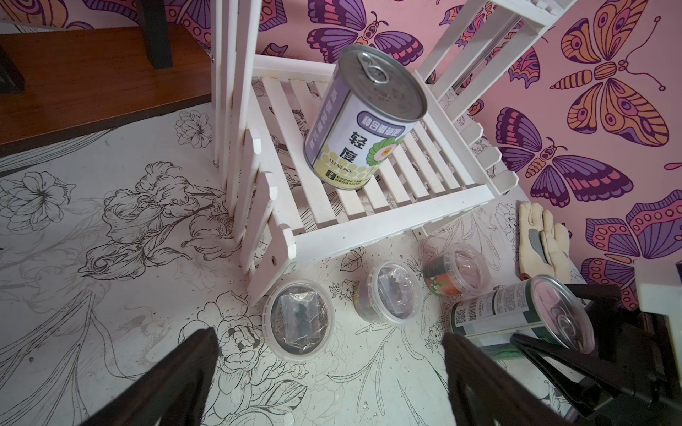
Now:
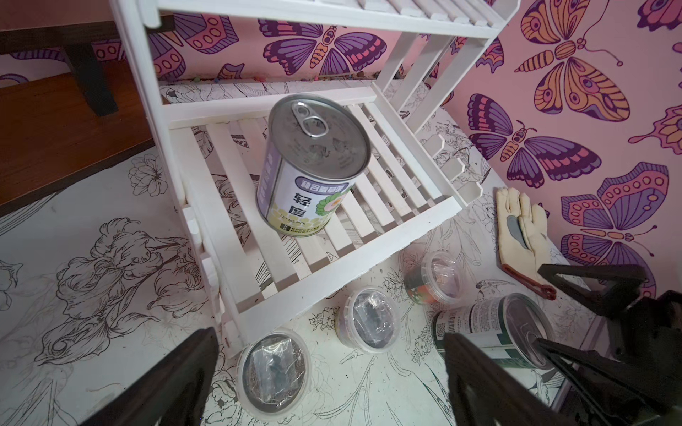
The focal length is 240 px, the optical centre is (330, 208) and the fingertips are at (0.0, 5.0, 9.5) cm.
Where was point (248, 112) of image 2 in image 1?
[301, 73]
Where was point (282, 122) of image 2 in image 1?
[349, 64]
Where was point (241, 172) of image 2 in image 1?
[291, 124]
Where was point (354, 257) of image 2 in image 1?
[390, 215]
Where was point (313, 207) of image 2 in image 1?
[365, 151]
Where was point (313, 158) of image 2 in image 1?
[376, 98]
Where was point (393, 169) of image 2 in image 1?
[429, 153]
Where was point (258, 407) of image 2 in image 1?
[282, 347]
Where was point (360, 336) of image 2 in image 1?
[383, 303]
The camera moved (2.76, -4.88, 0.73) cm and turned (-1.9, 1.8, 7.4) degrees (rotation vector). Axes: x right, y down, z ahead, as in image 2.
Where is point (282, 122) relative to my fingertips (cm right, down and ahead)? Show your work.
In image 1: (349, 64)
Lens distortion: small
With the camera's turn undone = (349, 64) rotated by (1.9, -1.8, -7.4) degrees = (322, 52)
Shift in y = 52 - 122 = -70 px
Pixels from centre = 52 - 208 = -156 px
Depth = (focal length × move down - pixels from centre × move ahead) / shift = (240 × (-4.88) - (-156) × 0.73) / (-70) = (-1171.2 - (-113.88)) / (-70) = -1057.32 / (-70) = 15.1 cm
Right of the camera ≈ -3.0 cm
Down from the camera ≈ -5.1 cm
Offset = (right, down, depth) - fingertips = (-3.0, -5.1, 15.1) - (0.0, 5.0, 9.5) = (-3.0, -10.1, 5.6) cm
Between the fingers? no
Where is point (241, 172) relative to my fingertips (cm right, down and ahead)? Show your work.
In image 1: (291, 124)
Lens distortion: small
With the camera's turn undone = (291, 124) rotated by (1.9, -1.8, -7.4) degrees = (271, 121)
Shift in y = 121 - 172 = -51 px
Pixels from centre = 121 - 208 = -87 px
Depth = (focal length × move down - pixels from centre × move ahead) / shift = (240 × (-4.88) - (-87) × 0.73) / (-51) = (-1171.2 - (-63.51)) / (-51) = -1107.69 / (-51) = 21.7 cm
Right of the camera ≈ -8.1 cm
Down from the camera ≈ -3.0 cm
Offset = (right, down, depth) - fingertips = (-8.1, -3.0, 21.7) - (0.0, 5.0, 9.5) = (-8.1, -8.0, 12.2) cm
Between the fingers? no
